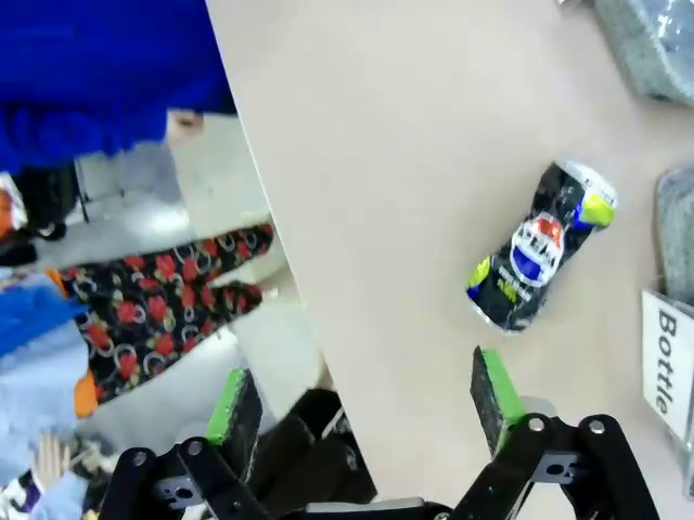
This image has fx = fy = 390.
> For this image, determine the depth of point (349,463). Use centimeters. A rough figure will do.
86
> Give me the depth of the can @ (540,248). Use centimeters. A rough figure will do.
24
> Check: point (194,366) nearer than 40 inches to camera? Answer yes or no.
no
